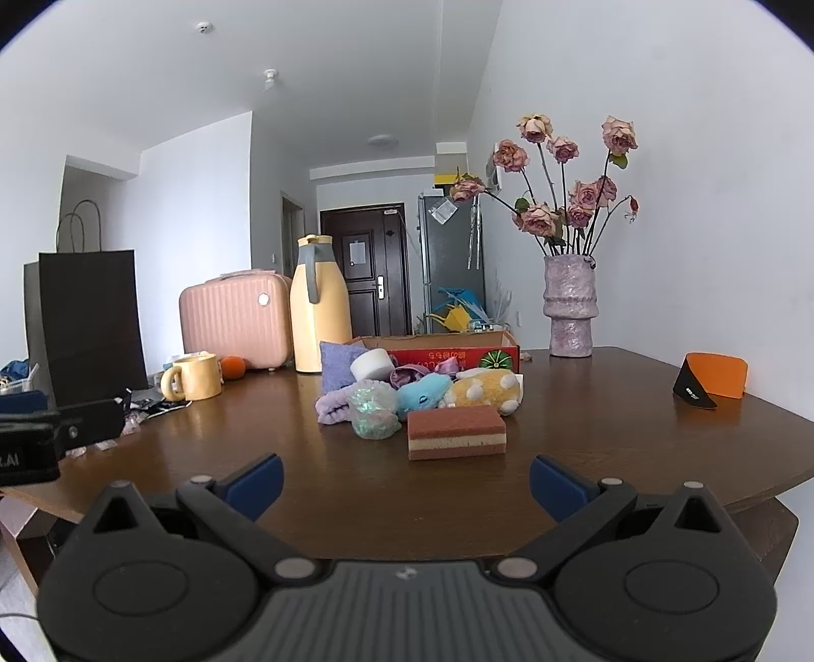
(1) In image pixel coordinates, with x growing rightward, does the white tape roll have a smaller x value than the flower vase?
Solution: yes
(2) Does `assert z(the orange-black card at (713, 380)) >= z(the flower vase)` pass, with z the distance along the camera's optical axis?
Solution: no
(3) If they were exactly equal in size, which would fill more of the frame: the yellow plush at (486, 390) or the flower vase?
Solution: the yellow plush
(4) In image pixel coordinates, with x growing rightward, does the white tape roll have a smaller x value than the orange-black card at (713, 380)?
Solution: yes
